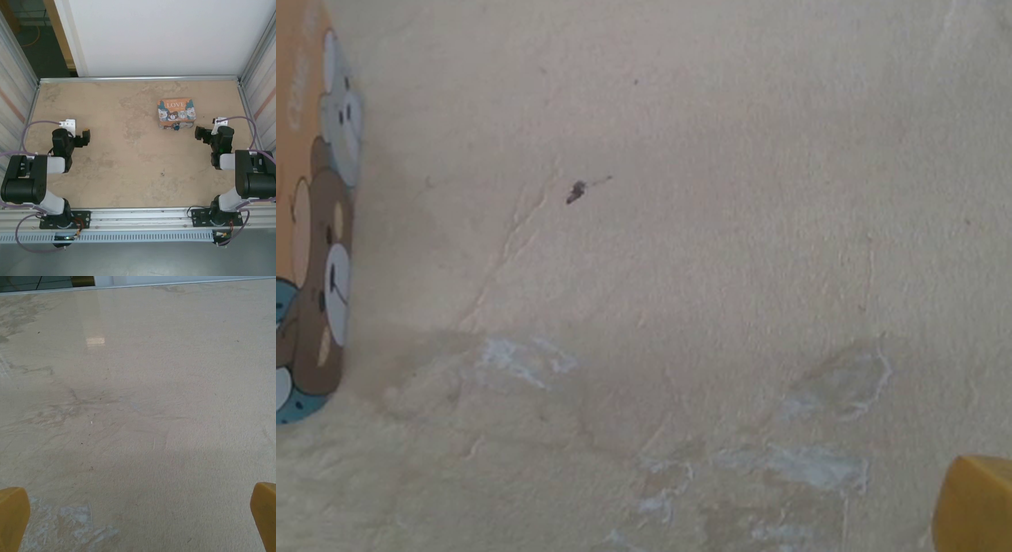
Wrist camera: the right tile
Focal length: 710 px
Comparing the surface at x=1005, y=195 with the surface at x=283, y=532, the object at greater depth is the surface at x=1005, y=195.
Comparing the surface at x=924, y=517 with the surface at x=570, y=150, the object at greater depth is the surface at x=570, y=150.
Comparing the surface at x=785, y=17 with the surface at x=804, y=399, the object at greater depth is the surface at x=785, y=17.
The surface at x=784, y=240 appears at a camera distance of 19.5 cm.
The estimated distance from the surface at x=283, y=532 to the surface at x=785, y=17 is 21.8 cm.
